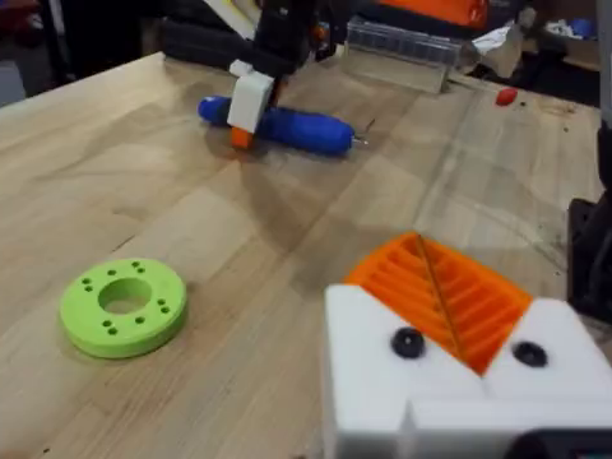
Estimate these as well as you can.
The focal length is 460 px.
- Is the separation between the point at (379, 129) and the camera under 1 metre? (yes/no)
- yes
- Tell me the distance from the camera to the point at (532, 200). Answer in m.
- about 0.563 metres
- What's the range from the camera to the point at (203, 383) (m)?
- about 0.319 metres
- What depth does the camera see the point at (130, 328) at (m)?
- about 0.325 metres
